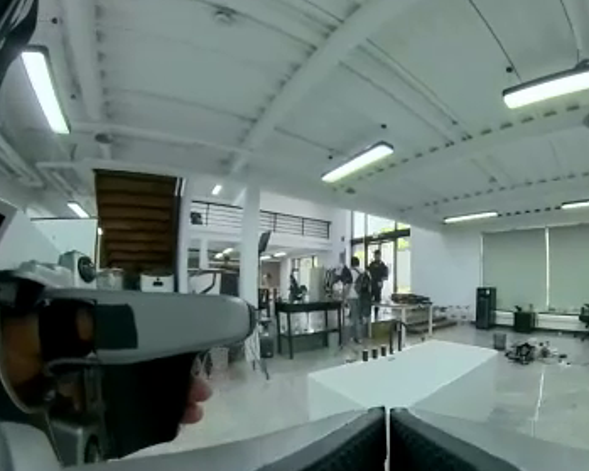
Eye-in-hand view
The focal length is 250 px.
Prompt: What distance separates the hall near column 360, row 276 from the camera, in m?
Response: 4.630 metres

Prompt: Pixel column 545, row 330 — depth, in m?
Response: 3.381 metres

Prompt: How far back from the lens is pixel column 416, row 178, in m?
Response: 3.887 metres

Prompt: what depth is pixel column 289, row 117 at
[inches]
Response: 112.4 inches

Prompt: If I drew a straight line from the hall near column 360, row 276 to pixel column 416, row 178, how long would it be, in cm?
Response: 204.3 centimetres

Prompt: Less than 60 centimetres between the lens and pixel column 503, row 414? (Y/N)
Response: N

